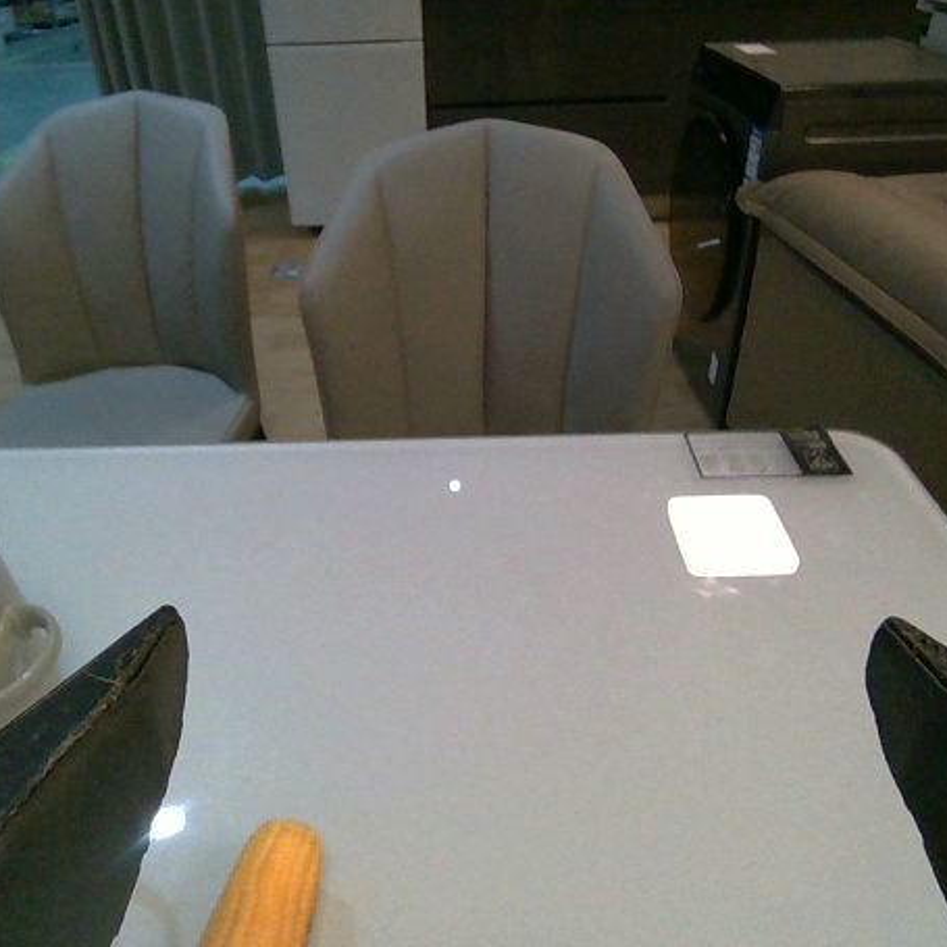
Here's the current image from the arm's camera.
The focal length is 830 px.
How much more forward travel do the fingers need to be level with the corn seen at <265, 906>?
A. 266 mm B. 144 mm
B.
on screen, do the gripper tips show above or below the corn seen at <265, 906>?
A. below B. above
B.
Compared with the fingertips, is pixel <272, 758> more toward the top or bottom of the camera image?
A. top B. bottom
B.
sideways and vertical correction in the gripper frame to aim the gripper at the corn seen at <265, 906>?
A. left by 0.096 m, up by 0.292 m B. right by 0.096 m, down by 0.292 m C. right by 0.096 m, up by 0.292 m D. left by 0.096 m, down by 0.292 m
D.
